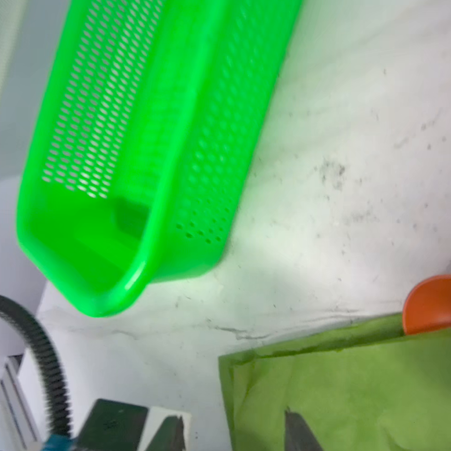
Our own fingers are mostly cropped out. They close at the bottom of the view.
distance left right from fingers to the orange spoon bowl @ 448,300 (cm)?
10.5 cm right

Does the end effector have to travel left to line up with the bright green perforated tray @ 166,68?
yes

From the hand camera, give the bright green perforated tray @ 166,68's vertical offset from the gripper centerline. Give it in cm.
10.8 cm up

